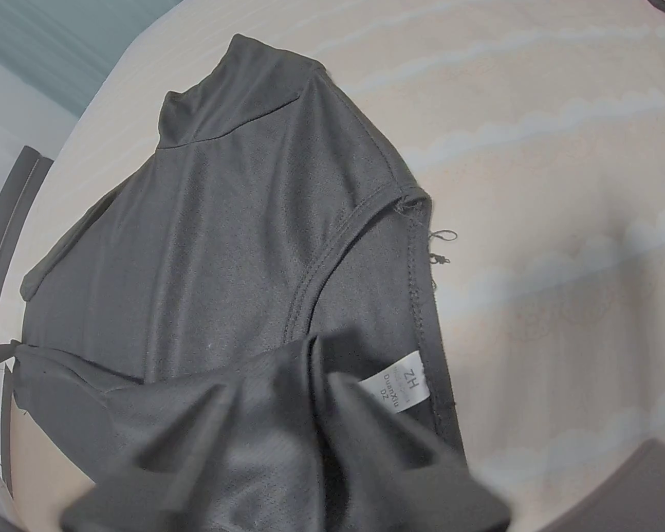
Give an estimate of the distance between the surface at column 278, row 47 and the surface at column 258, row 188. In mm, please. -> 186 mm.
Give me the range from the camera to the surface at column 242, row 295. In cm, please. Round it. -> 15 cm.
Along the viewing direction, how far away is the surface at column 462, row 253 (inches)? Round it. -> 5 in.
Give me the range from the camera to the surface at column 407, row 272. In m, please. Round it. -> 0.12 m.
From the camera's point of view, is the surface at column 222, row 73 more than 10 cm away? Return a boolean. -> True
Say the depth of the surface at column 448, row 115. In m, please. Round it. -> 0.14 m.
